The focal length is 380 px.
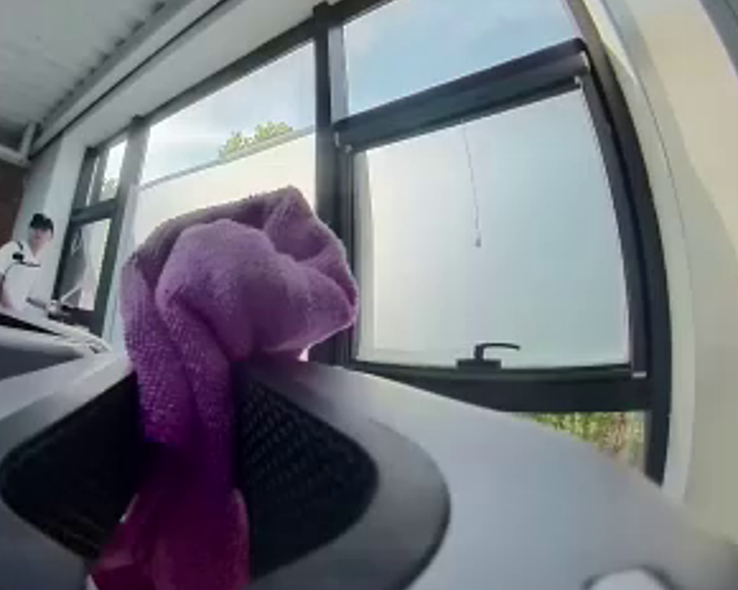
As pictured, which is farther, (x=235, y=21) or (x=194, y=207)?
(x=194, y=207)

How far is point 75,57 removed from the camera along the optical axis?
6.342 feet

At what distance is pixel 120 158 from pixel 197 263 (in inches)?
133.90

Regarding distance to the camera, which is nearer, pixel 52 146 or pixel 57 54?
pixel 57 54

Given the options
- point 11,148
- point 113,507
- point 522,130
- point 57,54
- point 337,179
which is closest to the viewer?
point 113,507

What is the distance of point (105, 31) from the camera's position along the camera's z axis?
175.6 centimetres

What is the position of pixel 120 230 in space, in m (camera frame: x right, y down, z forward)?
(-1.734, -0.385, 2.364)

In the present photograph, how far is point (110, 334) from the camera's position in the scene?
225.0cm

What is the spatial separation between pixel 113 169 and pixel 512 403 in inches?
126.31

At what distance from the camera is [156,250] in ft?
0.307

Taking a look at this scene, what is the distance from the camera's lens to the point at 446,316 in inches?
51.43

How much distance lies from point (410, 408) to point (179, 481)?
0.207 feet

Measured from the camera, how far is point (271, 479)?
0.316 ft

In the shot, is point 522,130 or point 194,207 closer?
point 522,130

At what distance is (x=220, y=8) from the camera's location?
152.9 cm

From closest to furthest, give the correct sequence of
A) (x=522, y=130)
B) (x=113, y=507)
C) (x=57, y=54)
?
(x=113, y=507)
(x=522, y=130)
(x=57, y=54)

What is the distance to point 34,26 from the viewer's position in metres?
1.523

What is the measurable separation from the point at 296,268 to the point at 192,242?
29mm

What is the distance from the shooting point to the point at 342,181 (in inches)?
56.13

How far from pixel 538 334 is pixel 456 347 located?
0.238 metres

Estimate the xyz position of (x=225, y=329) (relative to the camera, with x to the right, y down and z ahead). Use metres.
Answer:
(-0.035, 0.010, 0.095)

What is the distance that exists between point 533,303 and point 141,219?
2367 millimetres

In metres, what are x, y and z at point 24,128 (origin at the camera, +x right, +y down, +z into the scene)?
(-3.796, -1.693, 2.880)
